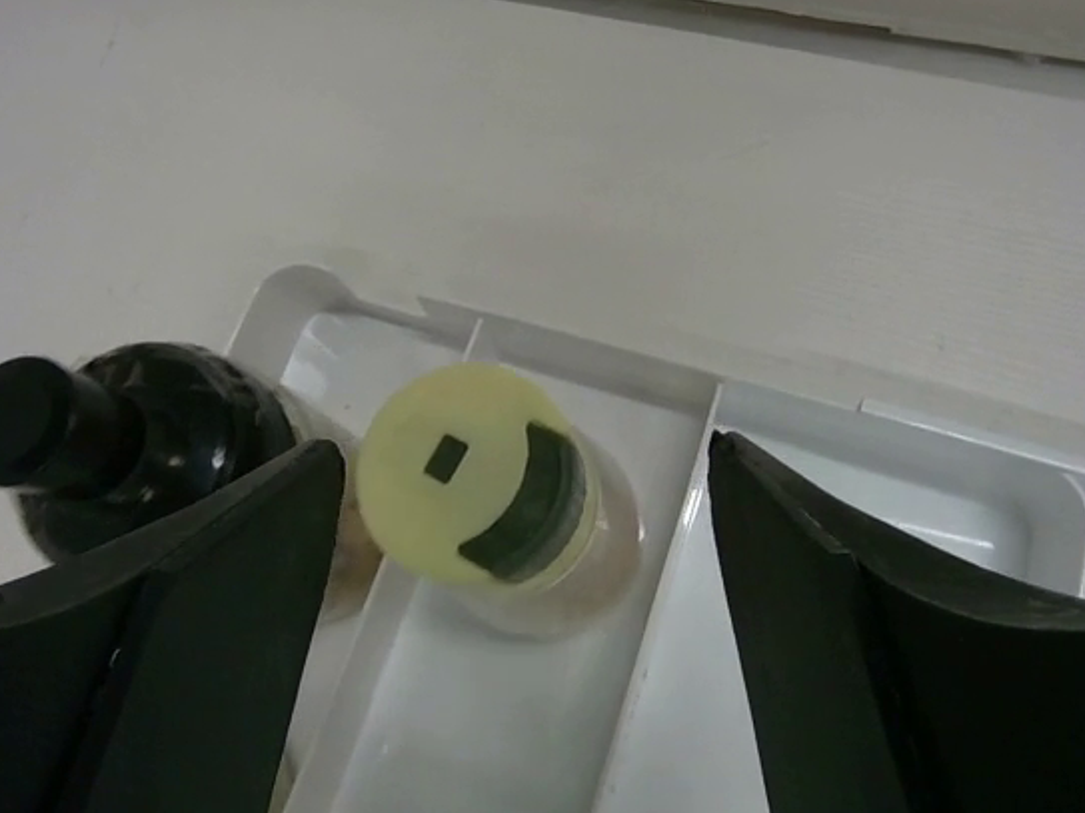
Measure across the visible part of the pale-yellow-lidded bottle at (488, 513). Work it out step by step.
Real span: about 4.1 cm
Endpoints: (426, 576), (573, 429)
Span in the image = sqrt((573 - 426)^2 + (576 - 429)^2) = 208 px
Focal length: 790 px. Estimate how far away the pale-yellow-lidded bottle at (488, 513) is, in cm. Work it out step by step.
Depth = focal length * real span / span in the image = 790 * 4.1 / 208 = 15.6 cm
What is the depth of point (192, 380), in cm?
17.3
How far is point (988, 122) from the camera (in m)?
0.291
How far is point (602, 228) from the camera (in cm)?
29.9
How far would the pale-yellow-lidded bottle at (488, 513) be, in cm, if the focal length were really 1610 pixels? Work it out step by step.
Depth = focal length * real span / span in the image = 1610 * 4.1 / 208 = 31.7 cm
